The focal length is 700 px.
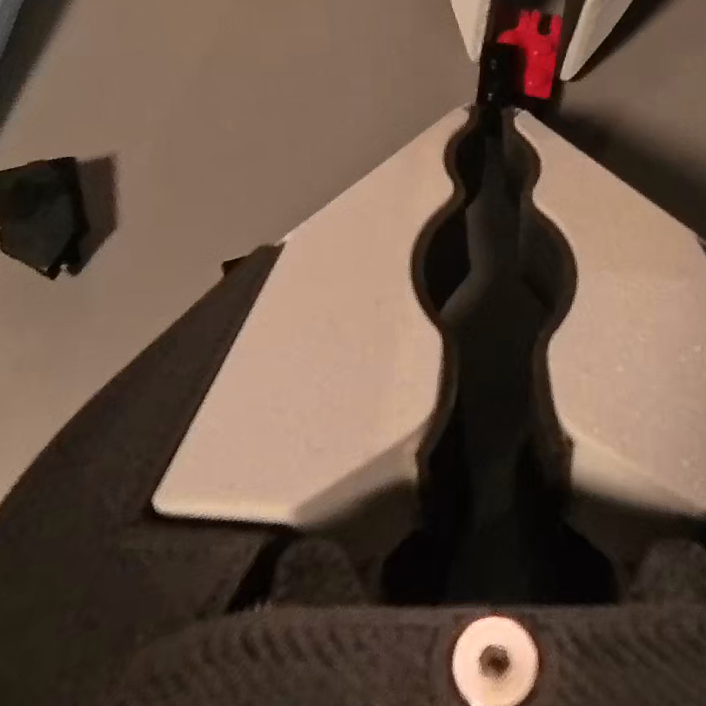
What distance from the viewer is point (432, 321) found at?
0.09m

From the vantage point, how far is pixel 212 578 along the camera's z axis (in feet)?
0.23

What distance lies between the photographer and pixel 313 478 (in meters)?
0.07

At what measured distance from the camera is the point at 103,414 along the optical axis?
8.3 cm

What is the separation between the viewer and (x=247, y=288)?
0.309 ft
